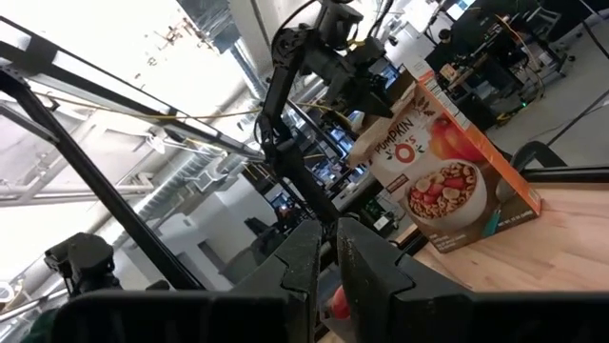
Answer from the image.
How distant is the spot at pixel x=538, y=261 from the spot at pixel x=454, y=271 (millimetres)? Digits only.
154
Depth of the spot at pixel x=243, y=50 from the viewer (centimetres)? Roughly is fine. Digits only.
359
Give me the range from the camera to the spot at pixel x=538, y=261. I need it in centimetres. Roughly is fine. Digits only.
42
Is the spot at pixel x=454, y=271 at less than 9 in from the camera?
no
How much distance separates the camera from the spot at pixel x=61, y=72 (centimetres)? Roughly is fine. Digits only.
144
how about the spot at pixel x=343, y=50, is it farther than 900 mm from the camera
no
